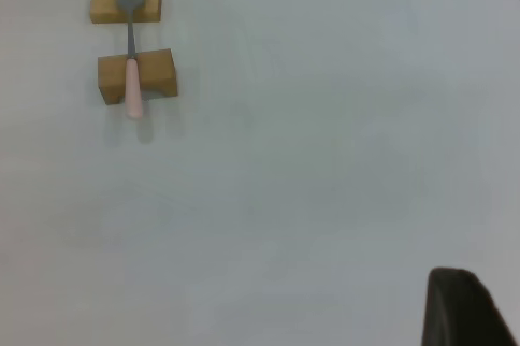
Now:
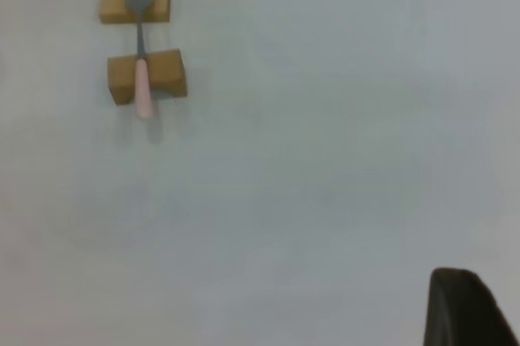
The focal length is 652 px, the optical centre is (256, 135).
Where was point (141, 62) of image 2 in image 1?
[131, 62]
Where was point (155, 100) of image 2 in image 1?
[145, 100]
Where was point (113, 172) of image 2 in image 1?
[103, 172]
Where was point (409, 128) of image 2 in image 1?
[400, 128]
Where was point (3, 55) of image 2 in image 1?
out of view
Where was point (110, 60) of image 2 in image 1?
[100, 60]
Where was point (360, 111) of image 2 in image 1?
[351, 111]
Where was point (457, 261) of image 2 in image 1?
[452, 260]
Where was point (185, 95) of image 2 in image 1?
[176, 94]
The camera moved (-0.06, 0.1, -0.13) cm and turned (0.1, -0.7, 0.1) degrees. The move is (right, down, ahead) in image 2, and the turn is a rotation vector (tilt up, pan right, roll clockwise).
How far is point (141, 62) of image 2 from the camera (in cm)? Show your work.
Same point in image 1: (131, 62)
Lens distortion: small
Without the rotation = (131, 62) rotated by (-0.1, 0.7, -0.1) degrees = (139, 64)
Shift in x = 139 − 141 = -2 px, too small to triangulate
Estimated depth ≈ 54.2 cm
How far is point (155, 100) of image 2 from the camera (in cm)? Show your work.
Same point in image 1: (145, 100)
Lens distortion: small
Without the rotation = (145, 100) rotated by (-0.1, 0.7, -0.1) degrees = (153, 101)
Shift in x = 153 − 155 = -2 px, too small to triangulate
Estimated depth ≈ 56.5 cm
